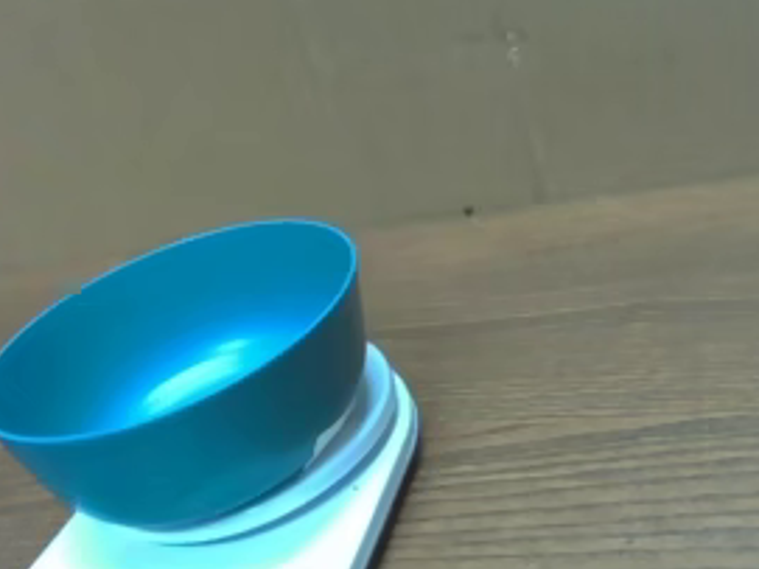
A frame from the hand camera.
Of the two sideways gaps around the blue bowl at column 124, row 441, is the gap to the left border the larger one? Format: JSON
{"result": "no"}
For someone facing the lens head-on, which arm, left or right, could reach the blue bowl at column 124, row 441 without crossing their body? Format: JSON
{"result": "right"}
